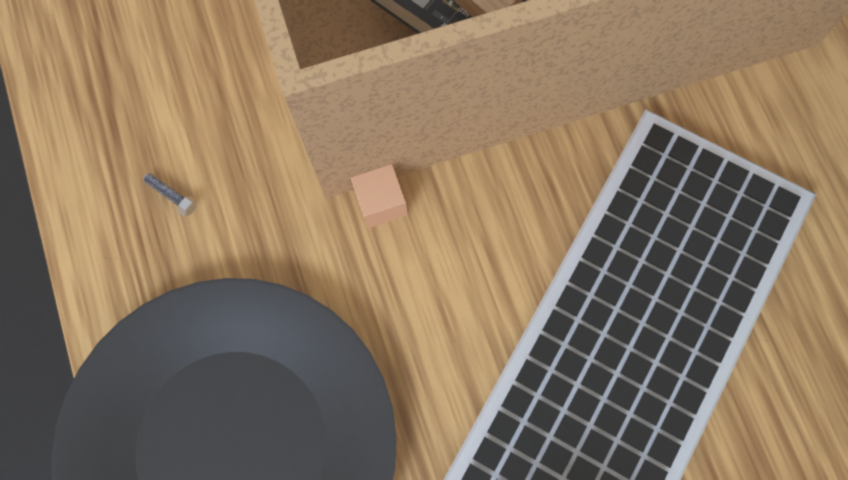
**Question:** Depth estimate for the cube seen at column 379, row 196, please. (in cm)
**Answer:** Depth: 57.6 cm.

**Question:** Report the point-to-point distance between the keyboard seen at column 640, row 317 and the cube seen at column 379, row 196. (in cm)
**Answer:** roughly 19.1 cm

**Question:** Please work out how wide the cube seen at column 379, row 196 is. (in cm)
**Answer:** roughly 3.0 cm

**Question:** The bolt is how far from the camera (cm)?
**Answer:** The depth is 60.1 cm.

